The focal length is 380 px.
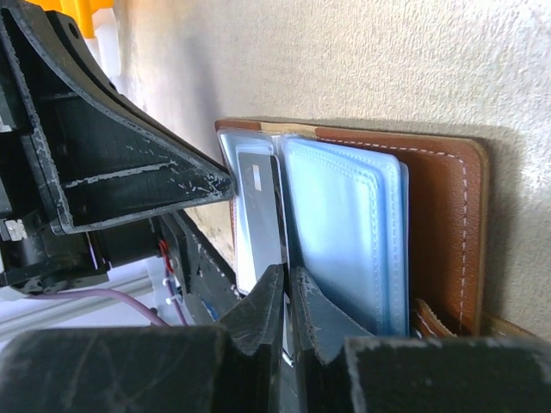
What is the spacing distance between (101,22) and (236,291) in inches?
13.42

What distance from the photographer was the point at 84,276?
36.8 cm

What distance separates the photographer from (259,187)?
0.161 metres

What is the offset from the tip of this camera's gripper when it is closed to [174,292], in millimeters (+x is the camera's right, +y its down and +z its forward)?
(-139, 86, 351)

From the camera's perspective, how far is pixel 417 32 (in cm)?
8.3

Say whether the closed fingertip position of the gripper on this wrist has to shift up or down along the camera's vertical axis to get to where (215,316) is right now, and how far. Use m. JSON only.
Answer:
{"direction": "down", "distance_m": 0.067}

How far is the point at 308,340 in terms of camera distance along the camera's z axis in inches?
2.98

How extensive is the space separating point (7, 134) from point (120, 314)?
2.064 ft

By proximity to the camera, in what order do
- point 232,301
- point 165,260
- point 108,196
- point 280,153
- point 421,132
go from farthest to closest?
point 165,260, point 232,301, point 108,196, point 280,153, point 421,132

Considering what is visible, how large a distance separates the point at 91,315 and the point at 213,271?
498 millimetres

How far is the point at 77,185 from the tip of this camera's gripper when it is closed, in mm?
112

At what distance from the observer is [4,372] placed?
32 millimetres

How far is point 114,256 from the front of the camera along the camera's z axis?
400 millimetres

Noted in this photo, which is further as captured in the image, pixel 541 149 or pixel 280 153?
pixel 280 153

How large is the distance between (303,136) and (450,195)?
59 millimetres

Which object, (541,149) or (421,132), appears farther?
(421,132)

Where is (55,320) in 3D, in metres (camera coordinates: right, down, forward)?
(-0.383, 0.199, 0.662)

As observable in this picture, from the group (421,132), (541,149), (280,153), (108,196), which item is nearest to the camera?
(541,149)

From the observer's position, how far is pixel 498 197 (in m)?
0.076

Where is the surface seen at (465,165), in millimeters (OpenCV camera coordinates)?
(39, -8, 75)

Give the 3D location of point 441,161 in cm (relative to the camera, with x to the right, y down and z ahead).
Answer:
(3.6, -1.0, 7.9)

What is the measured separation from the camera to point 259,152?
15.4 cm

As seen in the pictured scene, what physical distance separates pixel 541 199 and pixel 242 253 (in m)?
0.158

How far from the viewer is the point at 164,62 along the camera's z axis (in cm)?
28.2

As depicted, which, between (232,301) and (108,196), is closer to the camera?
(108,196)

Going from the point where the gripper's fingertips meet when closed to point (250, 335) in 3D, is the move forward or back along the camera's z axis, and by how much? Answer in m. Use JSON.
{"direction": "back", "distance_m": 0.071}

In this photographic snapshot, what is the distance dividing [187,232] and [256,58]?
22.9 centimetres
